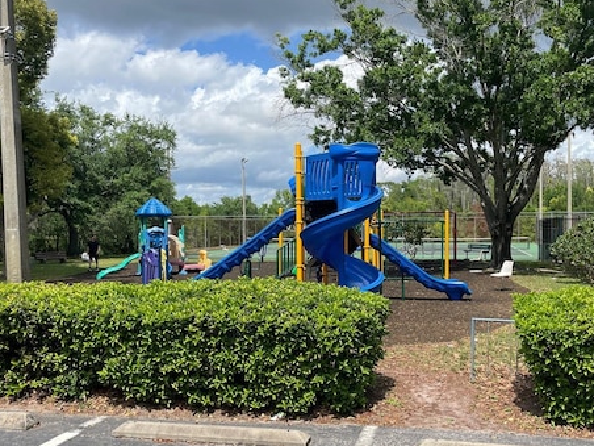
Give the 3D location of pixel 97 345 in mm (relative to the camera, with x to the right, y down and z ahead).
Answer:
(-1731, 1066, 5400)

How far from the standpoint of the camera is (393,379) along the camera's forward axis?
618 centimetres

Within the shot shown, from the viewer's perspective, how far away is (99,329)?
5.37 metres

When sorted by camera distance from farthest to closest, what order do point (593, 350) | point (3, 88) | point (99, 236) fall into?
1. point (99, 236)
2. point (3, 88)
3. point (593, 350)

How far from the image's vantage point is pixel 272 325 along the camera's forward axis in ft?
16.2

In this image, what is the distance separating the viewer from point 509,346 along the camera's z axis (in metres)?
7.46

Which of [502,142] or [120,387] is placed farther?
[502,142]

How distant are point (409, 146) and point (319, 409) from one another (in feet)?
51.9

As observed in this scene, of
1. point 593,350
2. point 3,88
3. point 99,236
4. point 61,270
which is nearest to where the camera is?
point 593,350

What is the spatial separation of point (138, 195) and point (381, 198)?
3005 cm

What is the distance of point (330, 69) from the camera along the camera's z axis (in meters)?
21.6

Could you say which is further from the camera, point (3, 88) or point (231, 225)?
point (231, 225)

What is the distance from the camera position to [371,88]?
69.4ft

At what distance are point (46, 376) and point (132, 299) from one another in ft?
3.48

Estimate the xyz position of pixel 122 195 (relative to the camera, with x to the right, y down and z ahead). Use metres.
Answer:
(-10.61, -1.66, 38.16)

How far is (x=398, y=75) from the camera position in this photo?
790 inches

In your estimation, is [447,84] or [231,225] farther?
[231,225]

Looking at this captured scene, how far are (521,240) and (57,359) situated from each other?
127 ft

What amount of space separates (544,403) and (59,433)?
391cm

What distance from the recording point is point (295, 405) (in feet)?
16.3

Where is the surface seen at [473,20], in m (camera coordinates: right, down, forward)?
(5.53, -6.32, 19.35)

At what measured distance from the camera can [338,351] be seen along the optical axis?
485cm

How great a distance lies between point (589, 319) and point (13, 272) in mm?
5965
